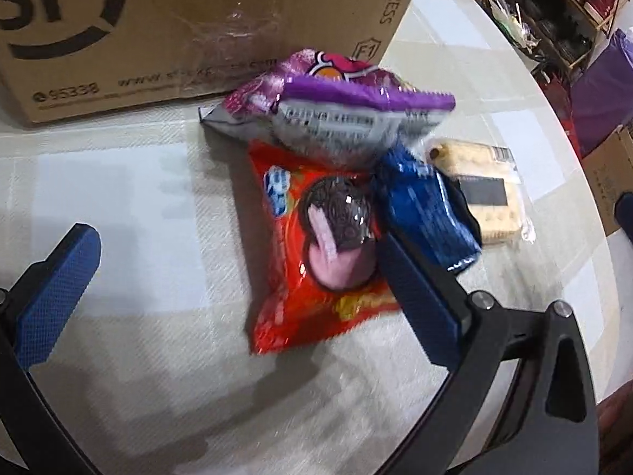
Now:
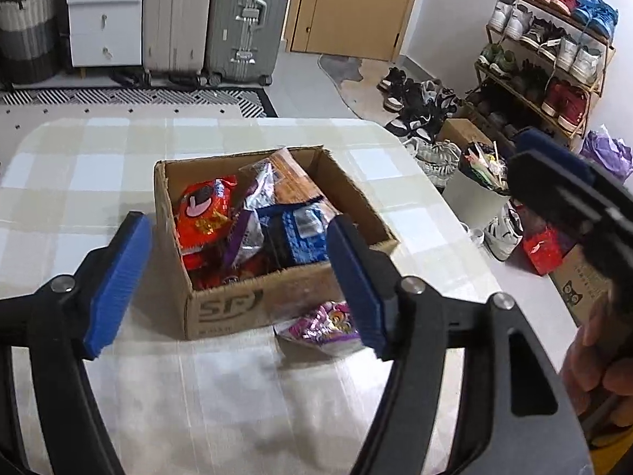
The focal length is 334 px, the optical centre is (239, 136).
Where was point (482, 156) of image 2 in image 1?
[505, 13]
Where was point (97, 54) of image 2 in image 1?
out of view
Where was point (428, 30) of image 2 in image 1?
out of view
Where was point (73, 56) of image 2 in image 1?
out of view
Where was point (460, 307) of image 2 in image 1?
on the gripper
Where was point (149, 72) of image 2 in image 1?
out of view
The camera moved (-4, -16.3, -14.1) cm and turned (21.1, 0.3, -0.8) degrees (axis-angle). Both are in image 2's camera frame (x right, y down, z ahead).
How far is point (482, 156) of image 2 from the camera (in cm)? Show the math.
Match in image 1: (505, 13)
Lens distortion: too large to triangulate
Depth by eye: about 108.6 cm
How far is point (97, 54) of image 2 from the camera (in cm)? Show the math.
Match in image 1: out of view, so can't triangulate
Depth by eye: about 144.4 cm
